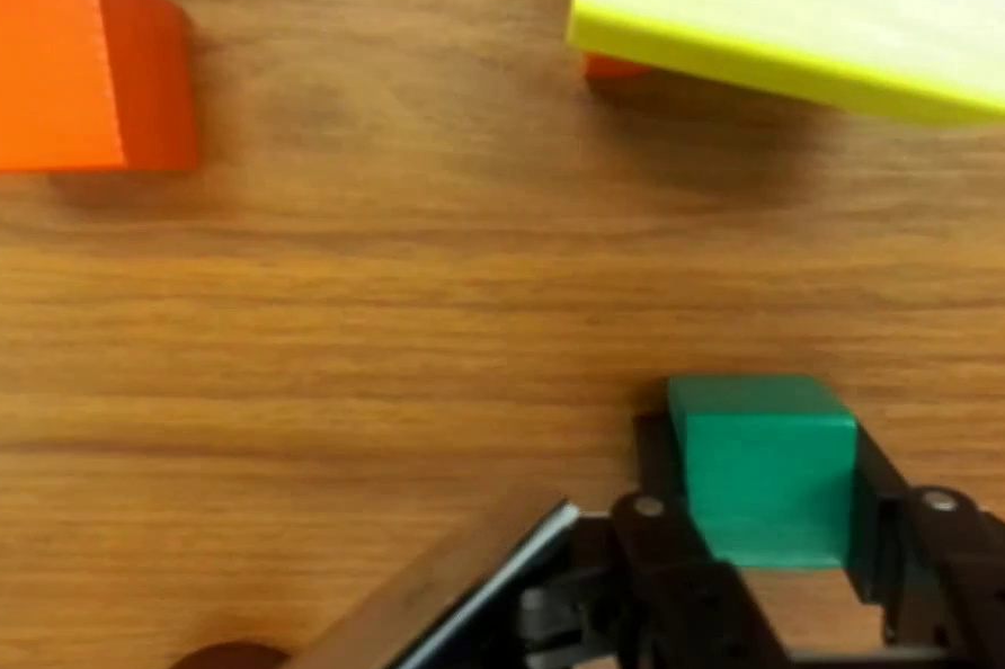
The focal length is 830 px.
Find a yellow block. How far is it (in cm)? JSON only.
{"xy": [917, 46], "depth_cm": 10.1}
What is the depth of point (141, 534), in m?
0.180
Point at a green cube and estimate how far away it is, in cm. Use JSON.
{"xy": [763, 424], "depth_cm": 14.5}
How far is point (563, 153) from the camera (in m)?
0.165
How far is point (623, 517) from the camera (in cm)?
12.3
